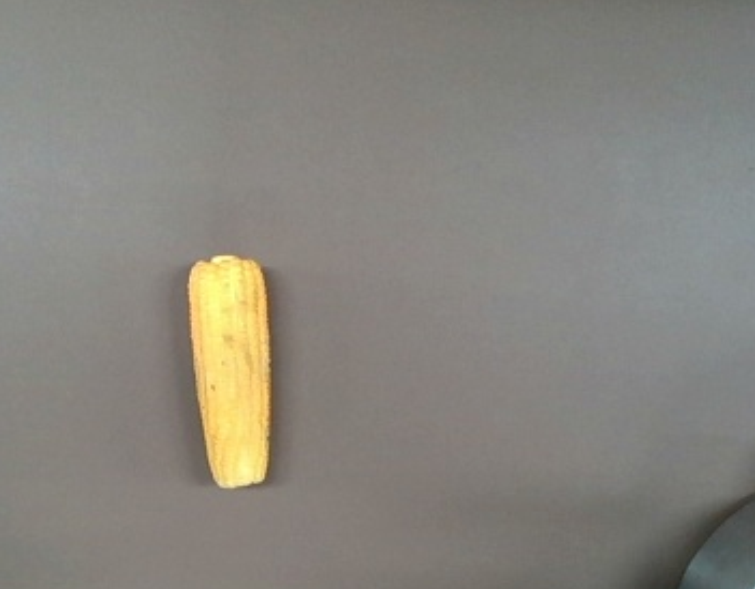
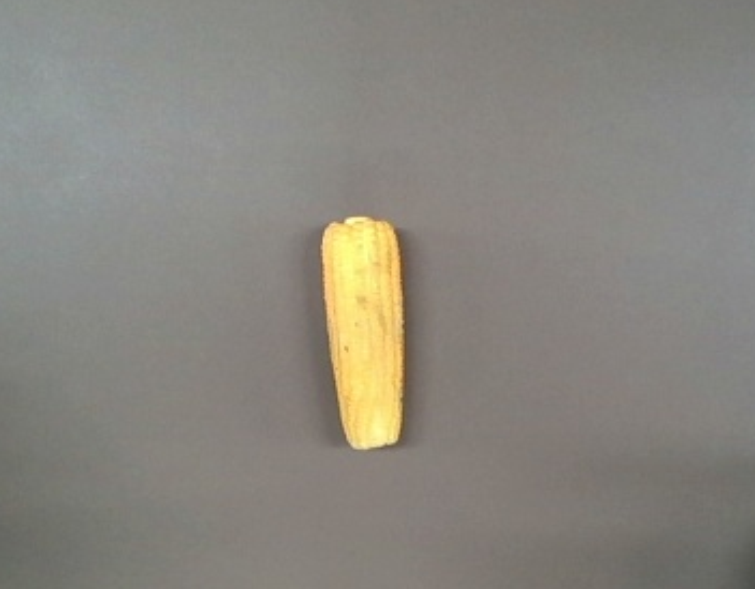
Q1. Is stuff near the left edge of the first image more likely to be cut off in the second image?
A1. No.

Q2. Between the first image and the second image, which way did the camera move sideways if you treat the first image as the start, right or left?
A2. Left.

